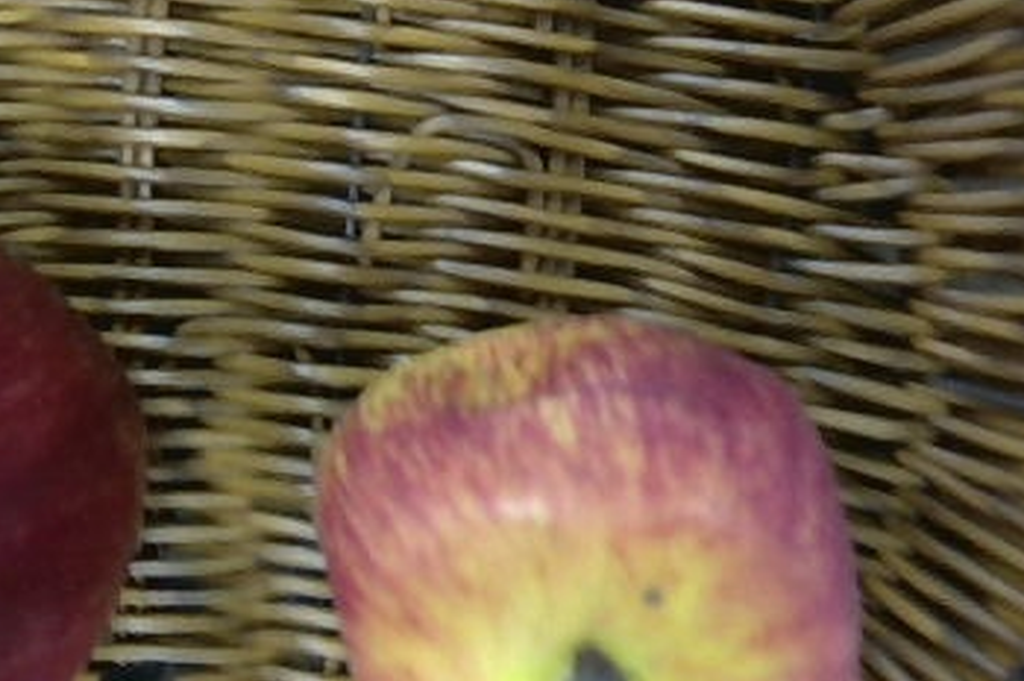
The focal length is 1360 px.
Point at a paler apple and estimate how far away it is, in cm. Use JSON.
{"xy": [588, 600], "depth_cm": 14.4}
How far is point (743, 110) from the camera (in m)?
0.204
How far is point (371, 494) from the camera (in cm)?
15.5
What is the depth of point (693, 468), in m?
0.149
